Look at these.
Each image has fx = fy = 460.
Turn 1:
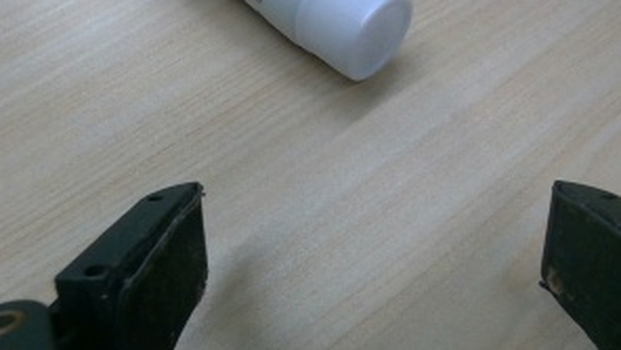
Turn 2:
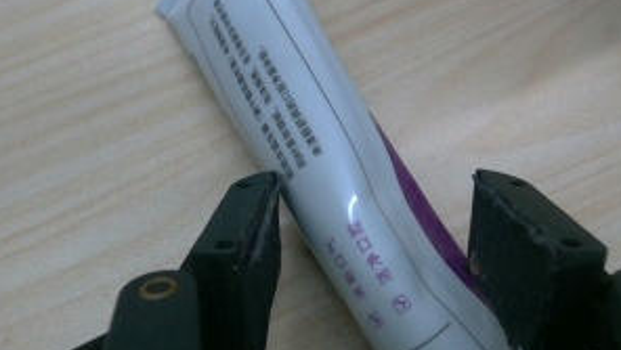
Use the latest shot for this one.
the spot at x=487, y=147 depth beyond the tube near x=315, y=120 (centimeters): 4.1
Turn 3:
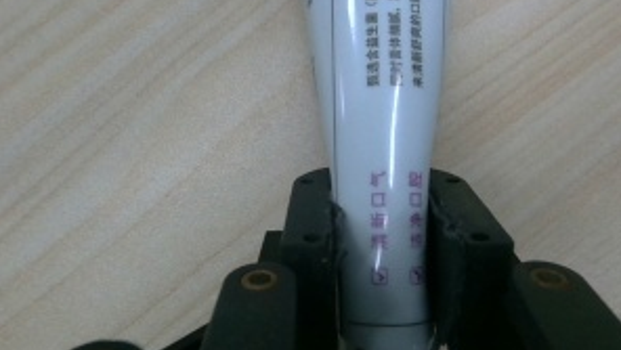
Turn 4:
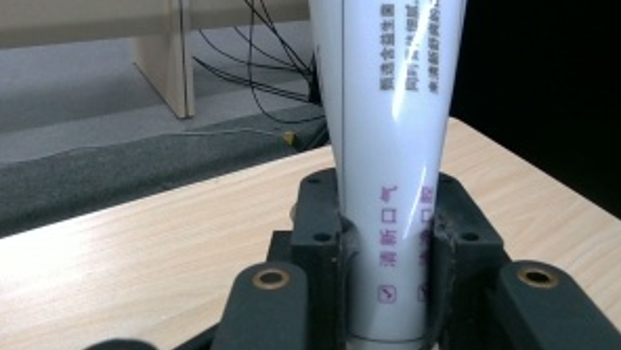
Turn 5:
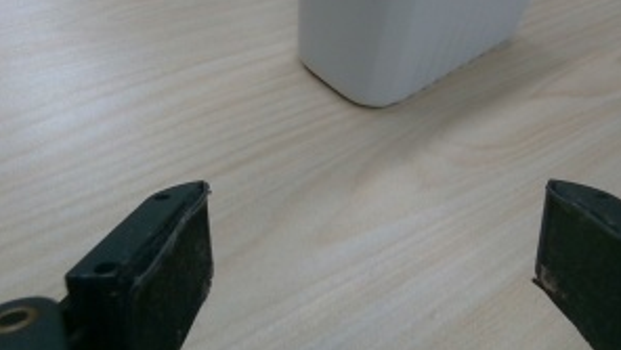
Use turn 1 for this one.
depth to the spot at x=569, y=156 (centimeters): 11.9
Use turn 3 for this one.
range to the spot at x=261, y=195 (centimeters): 11.8
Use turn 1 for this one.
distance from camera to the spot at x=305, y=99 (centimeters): 13.4
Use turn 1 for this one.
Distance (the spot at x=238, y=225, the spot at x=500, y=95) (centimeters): 8.3
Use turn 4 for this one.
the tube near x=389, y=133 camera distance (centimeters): 8.0
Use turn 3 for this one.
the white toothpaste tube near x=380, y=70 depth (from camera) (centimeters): 7.8
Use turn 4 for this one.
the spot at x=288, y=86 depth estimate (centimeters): 202.9
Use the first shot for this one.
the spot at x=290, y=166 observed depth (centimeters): 12.5
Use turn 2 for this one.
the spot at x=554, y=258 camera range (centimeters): 6.4
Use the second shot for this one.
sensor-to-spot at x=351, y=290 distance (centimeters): 8.4
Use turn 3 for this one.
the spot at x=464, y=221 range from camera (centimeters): 7.2
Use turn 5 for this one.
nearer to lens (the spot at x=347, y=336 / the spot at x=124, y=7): spot at x=347, y=336
